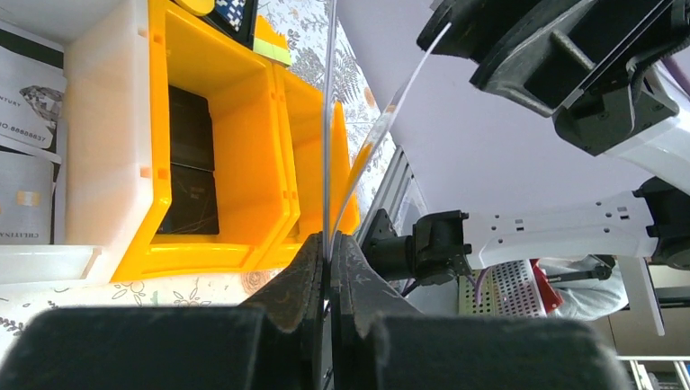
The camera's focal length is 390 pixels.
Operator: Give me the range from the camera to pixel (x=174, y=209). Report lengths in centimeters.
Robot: roughly 30.1 centimeters
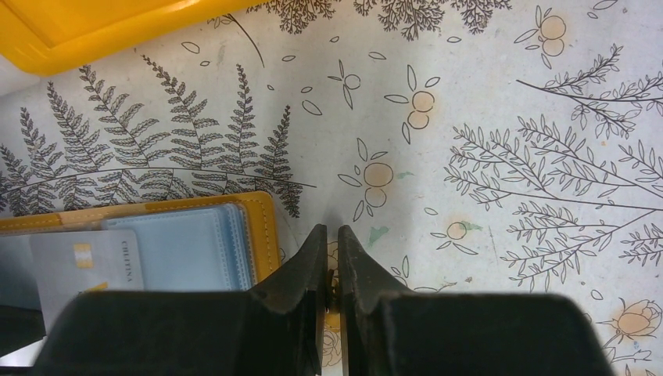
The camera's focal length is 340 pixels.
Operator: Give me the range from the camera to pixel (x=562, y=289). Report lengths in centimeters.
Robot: roughly 15.1 centimeters
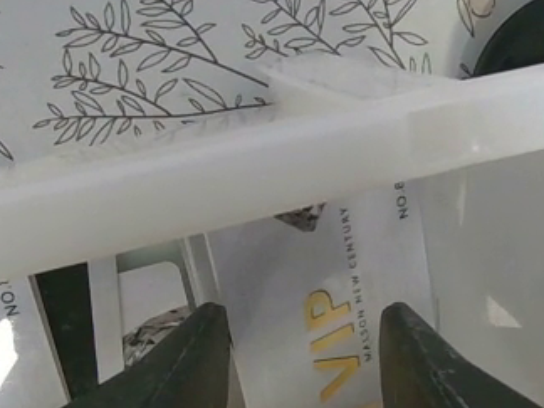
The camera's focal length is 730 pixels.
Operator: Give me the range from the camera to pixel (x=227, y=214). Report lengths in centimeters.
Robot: roughly 8.6 centimeters
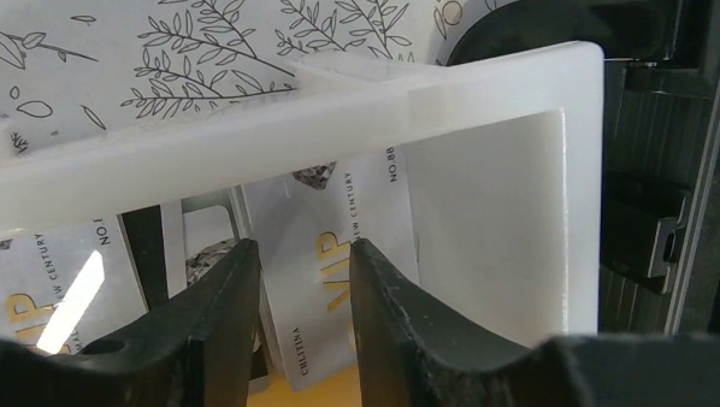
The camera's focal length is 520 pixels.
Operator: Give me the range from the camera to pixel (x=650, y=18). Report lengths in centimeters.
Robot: roughly 14.2 centimeters
